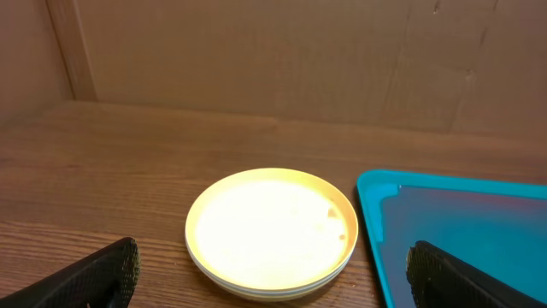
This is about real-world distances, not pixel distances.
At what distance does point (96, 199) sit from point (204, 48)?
360mm

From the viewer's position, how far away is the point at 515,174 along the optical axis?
45.7 centimetres

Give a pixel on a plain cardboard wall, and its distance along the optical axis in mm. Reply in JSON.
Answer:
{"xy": [256, 59], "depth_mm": 570}

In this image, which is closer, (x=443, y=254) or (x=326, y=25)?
(x=443, y=254)

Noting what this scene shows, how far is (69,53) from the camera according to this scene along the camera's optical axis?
0.61 meters

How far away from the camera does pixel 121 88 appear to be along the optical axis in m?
0.63

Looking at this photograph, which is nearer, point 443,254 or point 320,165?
point 443,254

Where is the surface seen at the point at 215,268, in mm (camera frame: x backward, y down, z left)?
(-267, 109, 57)

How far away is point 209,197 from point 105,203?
0.454 feet

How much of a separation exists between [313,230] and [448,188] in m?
0.24

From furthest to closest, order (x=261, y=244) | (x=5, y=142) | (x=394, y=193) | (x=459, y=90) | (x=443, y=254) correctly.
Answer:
(x=459, y=90)
(x=5, y=142)
(x=394, y=193)
(x=261, y=244)
(x=443, y=254)

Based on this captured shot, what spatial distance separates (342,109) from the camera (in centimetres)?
60.1

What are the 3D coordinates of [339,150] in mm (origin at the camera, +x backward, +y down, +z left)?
(-498, -9, -116)

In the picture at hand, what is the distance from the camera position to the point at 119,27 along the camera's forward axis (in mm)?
570

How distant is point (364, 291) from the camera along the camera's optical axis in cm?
26.1

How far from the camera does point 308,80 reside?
22.81 inches

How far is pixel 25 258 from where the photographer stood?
0.901 ft

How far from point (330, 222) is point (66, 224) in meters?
0.30
